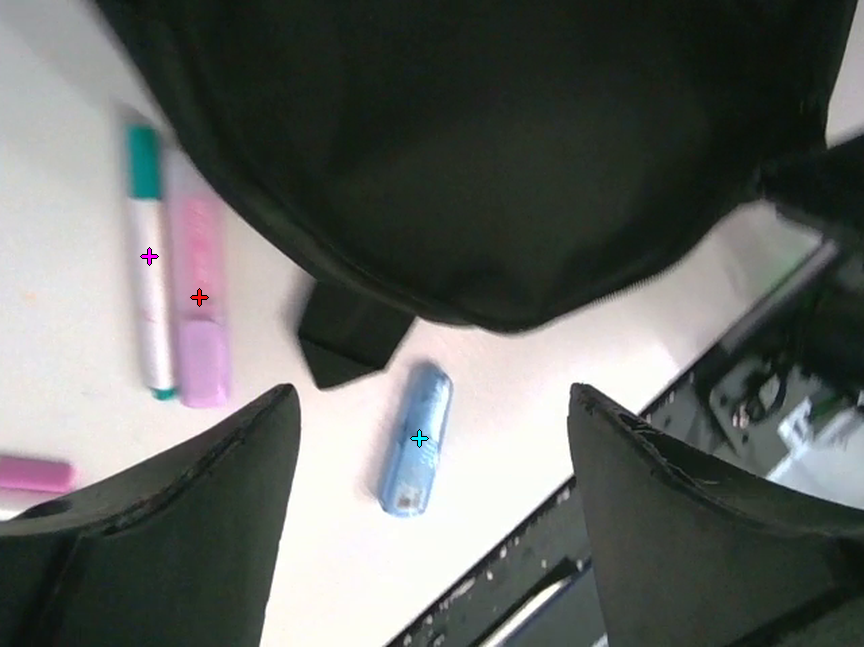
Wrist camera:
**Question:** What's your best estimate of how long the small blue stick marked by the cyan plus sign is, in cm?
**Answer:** Best guess, 8.8 centimeters.

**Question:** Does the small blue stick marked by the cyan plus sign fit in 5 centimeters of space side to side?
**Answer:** Yes.

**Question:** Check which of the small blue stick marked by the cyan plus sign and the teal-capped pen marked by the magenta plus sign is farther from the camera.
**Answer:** The small blue stick is the farther one.

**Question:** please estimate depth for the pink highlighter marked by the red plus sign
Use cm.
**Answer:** I'd estimate 26.2 centimeters.

